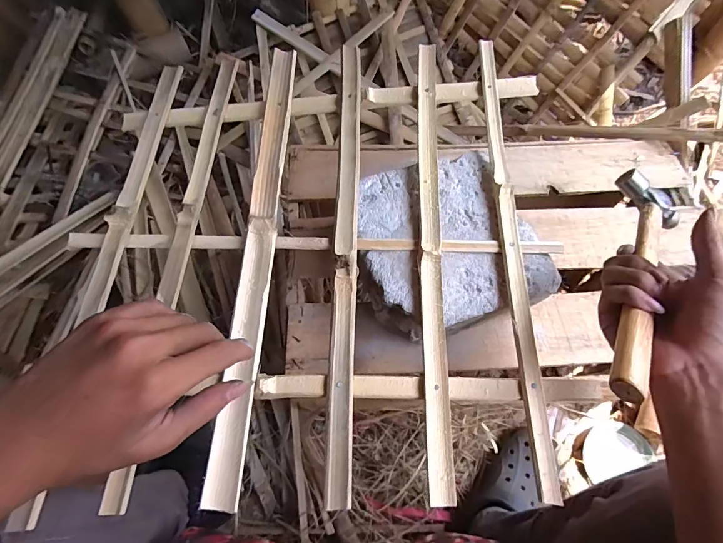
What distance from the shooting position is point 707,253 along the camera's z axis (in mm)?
281

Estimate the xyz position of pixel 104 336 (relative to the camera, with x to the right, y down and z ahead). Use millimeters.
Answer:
(-144, 36, 210)

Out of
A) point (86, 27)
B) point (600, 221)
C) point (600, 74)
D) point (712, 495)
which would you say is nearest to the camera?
point (712, 495)

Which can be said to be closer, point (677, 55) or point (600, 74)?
point (677, 55)

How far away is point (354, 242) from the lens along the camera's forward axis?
1.288 ft

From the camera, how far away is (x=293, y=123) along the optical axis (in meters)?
0.915

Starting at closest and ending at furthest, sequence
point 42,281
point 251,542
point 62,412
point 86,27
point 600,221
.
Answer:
point 62,412 → point 251,542 → point 600,221 → point 42,281 → point 86,27

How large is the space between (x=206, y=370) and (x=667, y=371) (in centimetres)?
32.3

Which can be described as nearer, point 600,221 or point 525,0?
point 600,221

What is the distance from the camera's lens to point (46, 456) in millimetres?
188

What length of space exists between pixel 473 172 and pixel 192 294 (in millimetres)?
570

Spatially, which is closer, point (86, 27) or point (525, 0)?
point (525, 0)

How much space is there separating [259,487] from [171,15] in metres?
1.320

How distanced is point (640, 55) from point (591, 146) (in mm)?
432

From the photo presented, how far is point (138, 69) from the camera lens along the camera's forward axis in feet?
3.285

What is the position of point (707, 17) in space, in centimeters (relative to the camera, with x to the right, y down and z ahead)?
(87.8, -64.3, 94.7)

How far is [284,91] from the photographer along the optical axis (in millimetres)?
474

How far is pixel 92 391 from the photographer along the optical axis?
0.628ft

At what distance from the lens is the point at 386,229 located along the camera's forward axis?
410mm

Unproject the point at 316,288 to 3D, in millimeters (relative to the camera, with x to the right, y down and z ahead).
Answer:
(-60, 23, 493)

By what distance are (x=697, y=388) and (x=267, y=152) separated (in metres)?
0.444

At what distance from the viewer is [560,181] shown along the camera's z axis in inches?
21.73

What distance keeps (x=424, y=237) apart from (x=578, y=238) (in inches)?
10.50
